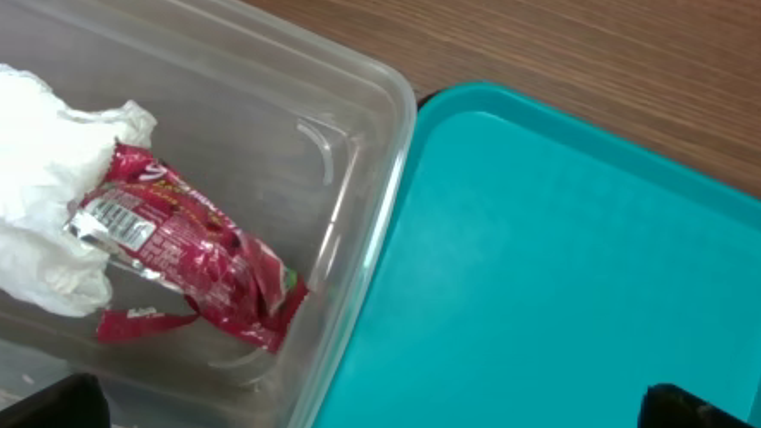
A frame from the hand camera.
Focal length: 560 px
1. Tell me how far the end effector's fingertips are from the red wrapper near x=145, y=215. Give it in inches. Round it.
7 inches
